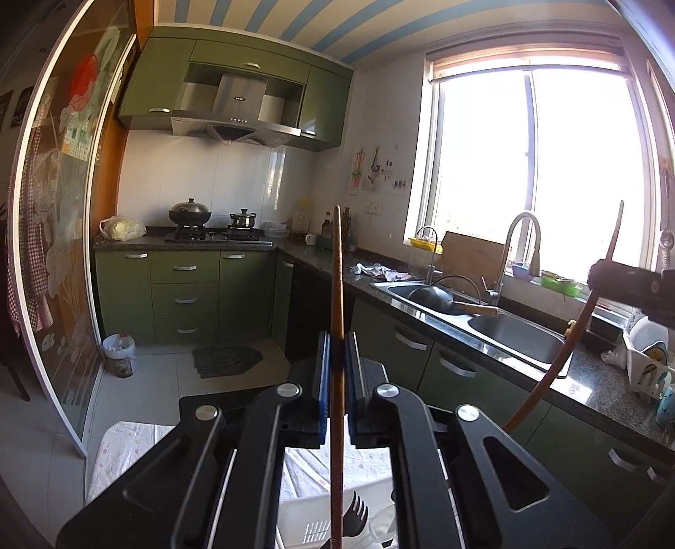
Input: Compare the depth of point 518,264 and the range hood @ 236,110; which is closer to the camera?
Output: point 518,264
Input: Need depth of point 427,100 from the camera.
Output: 135.4 cm
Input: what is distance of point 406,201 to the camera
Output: 152.6 cm
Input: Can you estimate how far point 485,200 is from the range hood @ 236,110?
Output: 174.4 cm
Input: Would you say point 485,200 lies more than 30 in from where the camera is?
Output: yes
